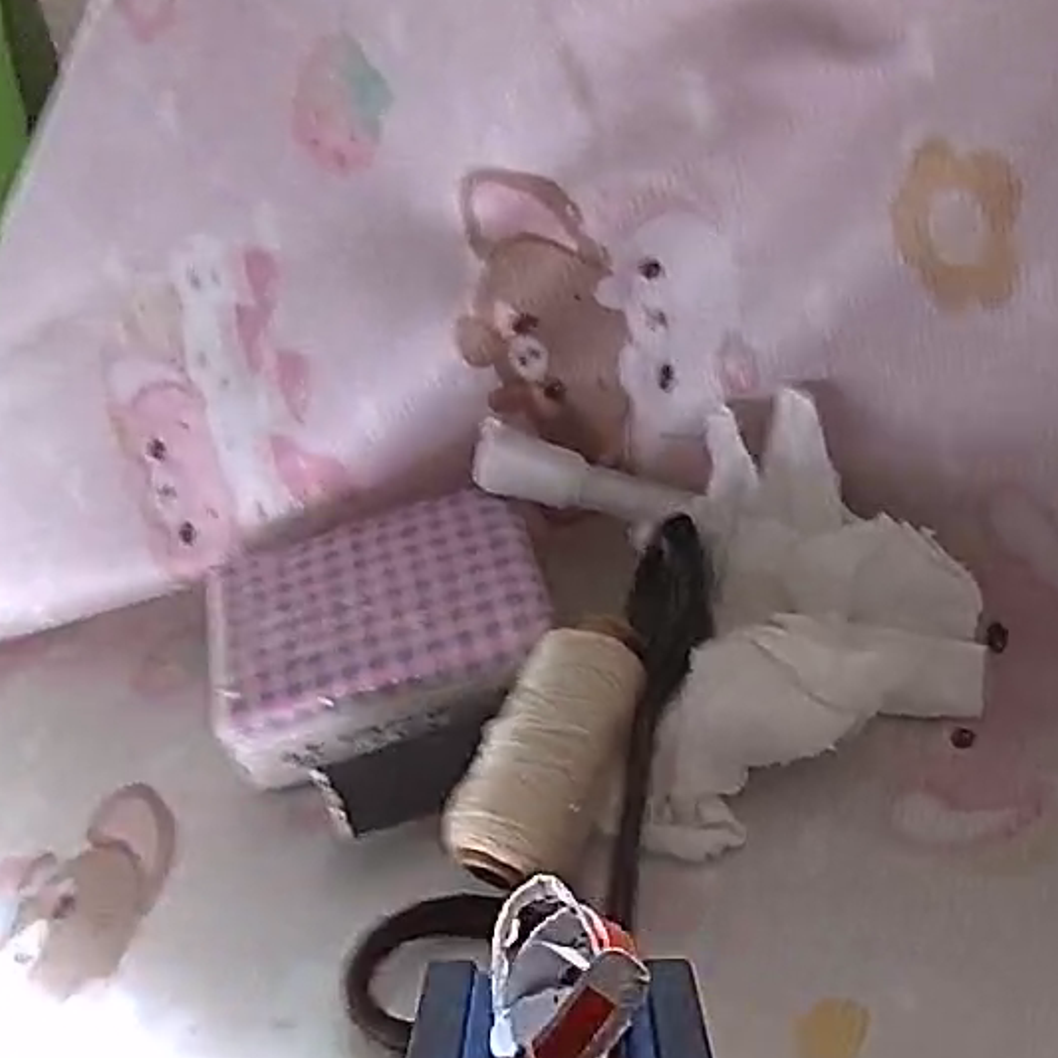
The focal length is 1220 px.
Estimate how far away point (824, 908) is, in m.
0.213
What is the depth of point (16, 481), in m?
0.290
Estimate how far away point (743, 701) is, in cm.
22.8
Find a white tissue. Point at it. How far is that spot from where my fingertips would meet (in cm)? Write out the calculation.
Where the fingertips would meet: at (565, 1019), depth ≈ 12.9 cm
White tissue: at (838, 620), depth ≈ 23.6 cm
Forward = object depth - fingertip depth = 23.6 - 12.9 = 10.7 cm
Right of the fingertips ≈ 5.5 cm
Down from the fingertips ≈ -4.9 cm
Distance = √(forward² + right² + down²) = √(10.7² + 5.5² + (-4.9)²) = 13.0 cm
